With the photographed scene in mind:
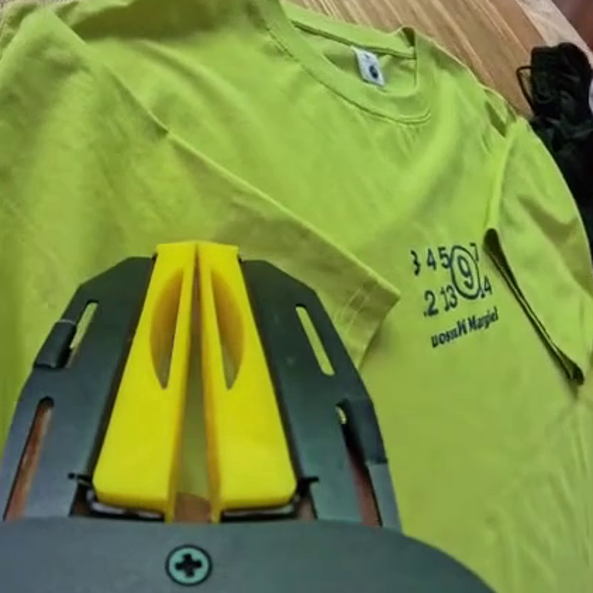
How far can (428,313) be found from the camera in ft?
0.868

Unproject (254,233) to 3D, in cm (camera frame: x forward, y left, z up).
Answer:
(19.6, 2.0, 3.2)

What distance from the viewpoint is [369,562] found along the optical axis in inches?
2.14

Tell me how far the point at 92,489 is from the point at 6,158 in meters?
0.140

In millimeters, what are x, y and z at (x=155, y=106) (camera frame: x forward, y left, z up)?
(188, 72, 102)

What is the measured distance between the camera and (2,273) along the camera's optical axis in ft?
0.399

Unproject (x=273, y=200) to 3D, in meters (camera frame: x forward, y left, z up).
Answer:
(0.215, 0.011, 0.052)

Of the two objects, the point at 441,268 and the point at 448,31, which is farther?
the point at 448,31

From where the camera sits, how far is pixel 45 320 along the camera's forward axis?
13.3cm

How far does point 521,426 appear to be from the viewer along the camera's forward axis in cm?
29.9

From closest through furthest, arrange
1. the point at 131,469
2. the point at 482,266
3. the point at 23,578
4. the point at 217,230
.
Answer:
the point at 23,578 → the point at 131,469 → the point at 217,230 → the point at 482,266

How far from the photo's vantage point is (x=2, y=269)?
0.401 feet

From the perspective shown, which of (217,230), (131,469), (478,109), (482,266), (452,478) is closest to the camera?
(131,469)

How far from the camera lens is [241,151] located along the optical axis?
211mm

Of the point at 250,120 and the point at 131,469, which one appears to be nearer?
the point at 131,469

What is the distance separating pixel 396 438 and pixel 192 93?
0.230m

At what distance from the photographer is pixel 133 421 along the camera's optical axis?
69 millimetres

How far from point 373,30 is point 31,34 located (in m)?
0.318

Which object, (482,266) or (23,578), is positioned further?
(482,266)

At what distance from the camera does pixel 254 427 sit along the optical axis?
0.248ft

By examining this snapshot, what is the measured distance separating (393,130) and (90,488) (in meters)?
0.309

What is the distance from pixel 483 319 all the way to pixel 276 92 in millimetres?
223

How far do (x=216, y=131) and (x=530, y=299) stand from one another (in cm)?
32.6
